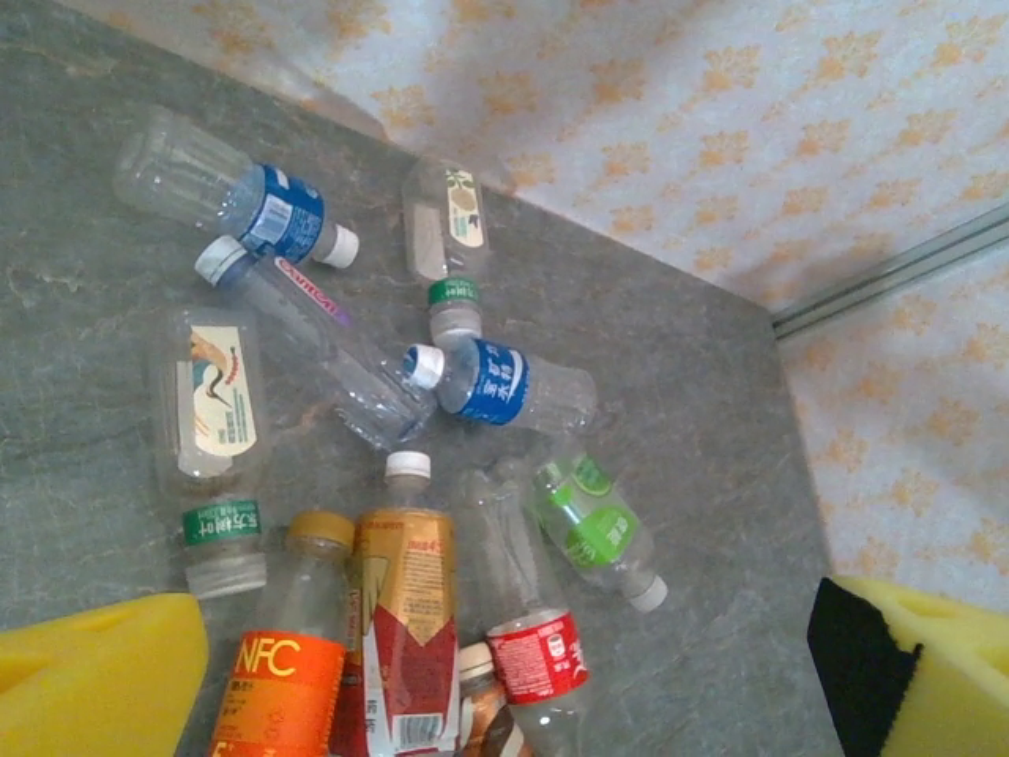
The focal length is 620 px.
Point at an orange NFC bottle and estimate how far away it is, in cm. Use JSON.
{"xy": [278, 702], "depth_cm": 30.8}
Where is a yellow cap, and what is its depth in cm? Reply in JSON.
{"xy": [320, 524], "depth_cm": 37.1}
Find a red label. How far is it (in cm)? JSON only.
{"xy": [538, 661], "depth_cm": 40.5}
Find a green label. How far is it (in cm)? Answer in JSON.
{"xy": [218, 521], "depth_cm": 33.2}
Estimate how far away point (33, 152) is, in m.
0.389
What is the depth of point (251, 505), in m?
0.349
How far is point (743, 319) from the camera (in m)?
0.838
